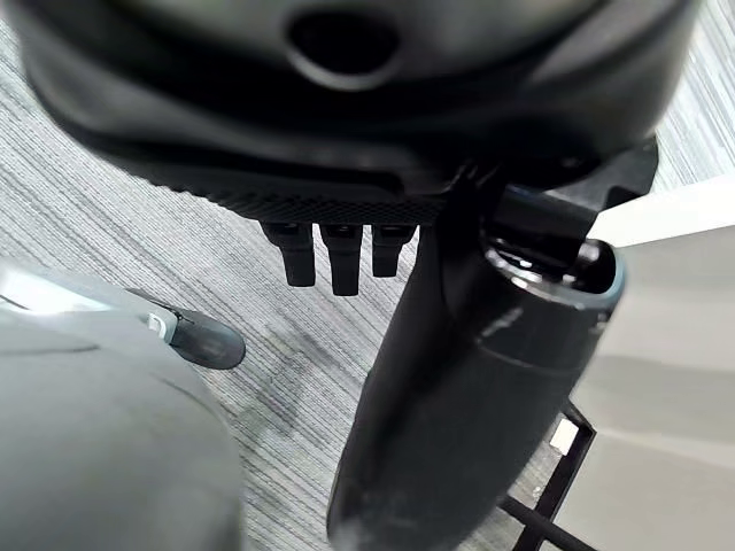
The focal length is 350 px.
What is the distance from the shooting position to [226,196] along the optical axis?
0.233 ft

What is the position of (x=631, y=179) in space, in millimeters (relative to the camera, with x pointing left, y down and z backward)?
(-39, -17, -55)

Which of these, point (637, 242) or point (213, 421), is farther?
point (637, 242)

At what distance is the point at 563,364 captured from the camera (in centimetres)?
6.1

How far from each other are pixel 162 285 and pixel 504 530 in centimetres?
71.7

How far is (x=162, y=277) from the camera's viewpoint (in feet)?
1.655

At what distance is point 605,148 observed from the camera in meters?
0.054

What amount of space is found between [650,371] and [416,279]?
1.885ft

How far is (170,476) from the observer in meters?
0.093

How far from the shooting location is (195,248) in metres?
0.520

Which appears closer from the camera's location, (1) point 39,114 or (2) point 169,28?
(2) point 169,28

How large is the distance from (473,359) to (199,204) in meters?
0.565

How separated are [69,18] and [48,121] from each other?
0.636 metres

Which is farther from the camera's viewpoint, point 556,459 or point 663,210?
point 556,459

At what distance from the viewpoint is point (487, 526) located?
632mm

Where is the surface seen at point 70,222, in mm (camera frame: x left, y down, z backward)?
(429, -92, -475)

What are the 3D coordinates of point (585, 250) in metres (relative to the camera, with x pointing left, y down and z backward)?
(-0.036, -0.007, -0.063)

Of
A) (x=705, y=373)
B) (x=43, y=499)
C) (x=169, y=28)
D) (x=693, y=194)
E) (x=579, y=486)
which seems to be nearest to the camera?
(x=169, y=28)

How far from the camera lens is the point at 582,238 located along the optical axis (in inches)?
2.36

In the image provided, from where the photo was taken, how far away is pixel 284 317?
0.554 m

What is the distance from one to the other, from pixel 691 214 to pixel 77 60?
44.6cm

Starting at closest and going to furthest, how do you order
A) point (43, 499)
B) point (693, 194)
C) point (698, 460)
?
point (43, 499) < point (693, 194) < point (698, 460)

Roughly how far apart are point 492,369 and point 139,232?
1.904 feet
